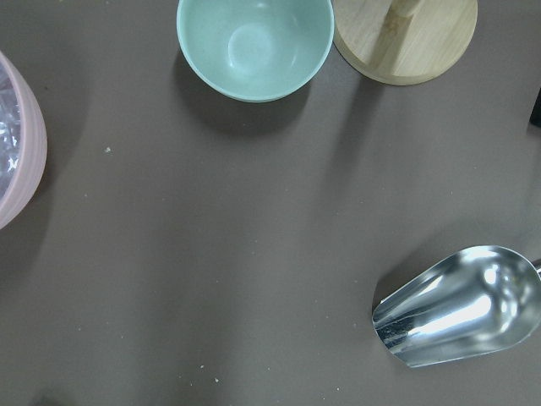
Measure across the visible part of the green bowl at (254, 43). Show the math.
True span ≈ 12.5 cm
Opposite edges: (181, 51), (329, 51)
Apparent span = 329 - 181 = 148 px
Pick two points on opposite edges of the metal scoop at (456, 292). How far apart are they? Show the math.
True span ≈ 9.6 cm
Opposite edges: (448, 256), (471, 357)
Apparent span = √((471 - 448)² + (357 - 256)²) = 104 px
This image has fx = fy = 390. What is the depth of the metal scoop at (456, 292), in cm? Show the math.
Distance from the camera = focal length × true span / apparent span = 390 × 9.6 / 104 = 36.0 cm
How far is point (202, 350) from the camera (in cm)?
37.6
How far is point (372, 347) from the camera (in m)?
0.38
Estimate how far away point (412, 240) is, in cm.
38.5
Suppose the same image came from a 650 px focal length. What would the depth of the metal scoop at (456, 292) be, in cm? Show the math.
Distance from the camera = focal length × true span / apparent span = 650 × 9.6 / 104 = 60.0 cm
